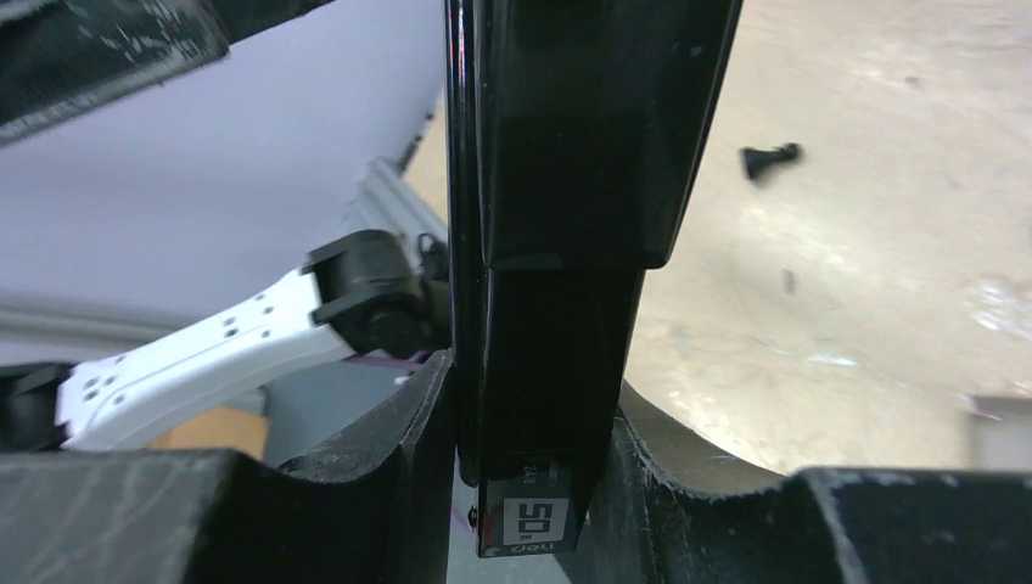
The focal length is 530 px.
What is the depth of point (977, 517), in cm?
3.1
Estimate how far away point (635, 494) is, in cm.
7.5
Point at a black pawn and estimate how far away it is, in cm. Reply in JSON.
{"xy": [757, 158], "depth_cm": 32.4}
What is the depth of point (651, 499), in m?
0.067
